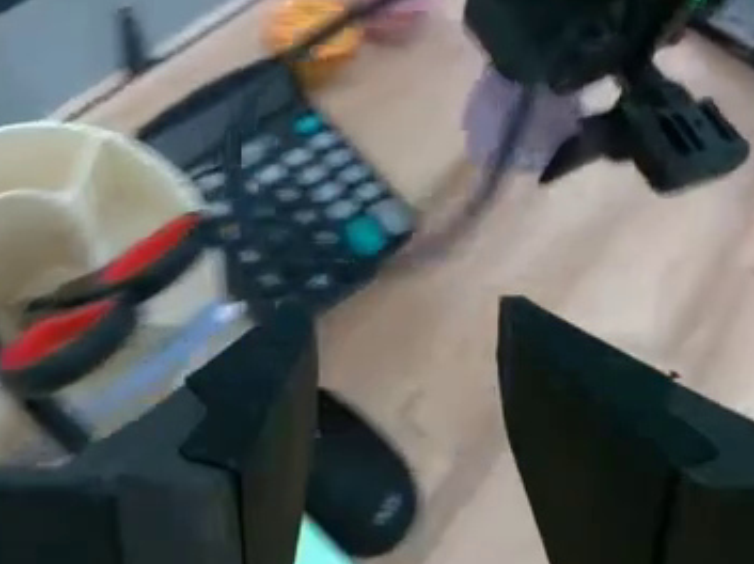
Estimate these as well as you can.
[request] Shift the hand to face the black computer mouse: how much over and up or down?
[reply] left: 0.5 centimeters, down: 21.5 centimeters
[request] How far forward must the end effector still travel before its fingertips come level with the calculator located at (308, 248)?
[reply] 28.0 centimeters
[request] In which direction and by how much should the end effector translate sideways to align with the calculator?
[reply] left: 3.5 centimeters
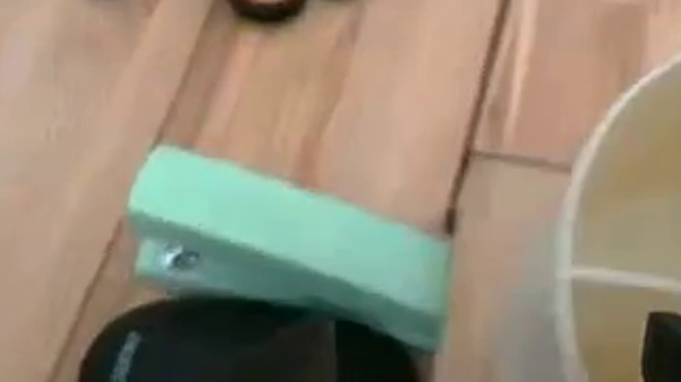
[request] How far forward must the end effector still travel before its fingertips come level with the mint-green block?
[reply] 10.9 centimeters
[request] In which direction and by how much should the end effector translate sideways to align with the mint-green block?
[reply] left: 5.5 centimeters
